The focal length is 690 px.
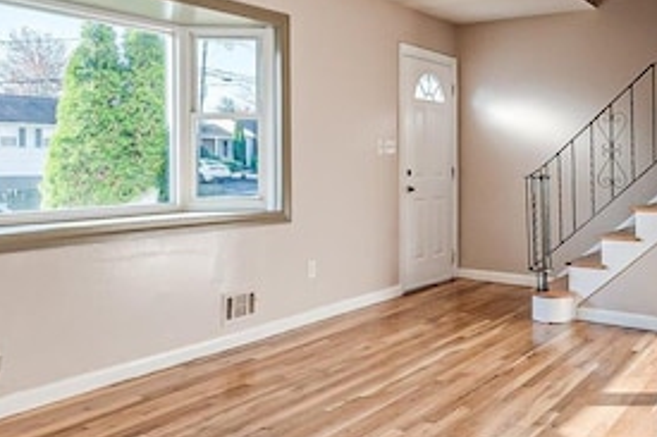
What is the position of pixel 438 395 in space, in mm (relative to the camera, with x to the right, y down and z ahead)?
(564, 874, 3554)

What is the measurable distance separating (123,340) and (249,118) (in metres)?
1.72

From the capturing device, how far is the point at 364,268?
18.2 ft

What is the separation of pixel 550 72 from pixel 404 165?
5.23 ft

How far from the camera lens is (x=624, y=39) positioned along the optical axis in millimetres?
5670

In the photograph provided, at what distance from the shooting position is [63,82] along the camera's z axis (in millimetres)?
4038

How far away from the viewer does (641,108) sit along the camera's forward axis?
5.66 meters

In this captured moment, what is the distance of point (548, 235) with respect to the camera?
20.1 feet

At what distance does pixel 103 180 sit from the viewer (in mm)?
4230

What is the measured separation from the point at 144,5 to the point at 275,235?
66.5 inches

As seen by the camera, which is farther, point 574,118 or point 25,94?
point 574,118

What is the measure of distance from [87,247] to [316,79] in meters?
2.09

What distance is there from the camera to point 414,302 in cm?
573

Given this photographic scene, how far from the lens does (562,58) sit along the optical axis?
598 centimetres

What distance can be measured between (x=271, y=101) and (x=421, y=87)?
6.27 feet

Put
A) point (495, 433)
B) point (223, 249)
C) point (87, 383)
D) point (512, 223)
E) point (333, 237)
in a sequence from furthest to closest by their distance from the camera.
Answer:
point (512, 223)
point (333, 237)
point (223, 249)
point (87, 383)
point (495, 433)

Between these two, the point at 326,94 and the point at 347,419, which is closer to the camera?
the point at 347,419

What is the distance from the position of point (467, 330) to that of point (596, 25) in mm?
2976

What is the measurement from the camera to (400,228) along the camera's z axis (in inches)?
233

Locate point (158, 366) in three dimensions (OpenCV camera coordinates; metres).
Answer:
(-0.93, 0.81, 4.01)

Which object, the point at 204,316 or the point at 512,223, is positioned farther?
the point at 512,223

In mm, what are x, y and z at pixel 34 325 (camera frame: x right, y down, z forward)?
(-1399, 499, 3459)

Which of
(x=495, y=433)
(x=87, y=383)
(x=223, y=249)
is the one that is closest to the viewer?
(x=495, y=433)
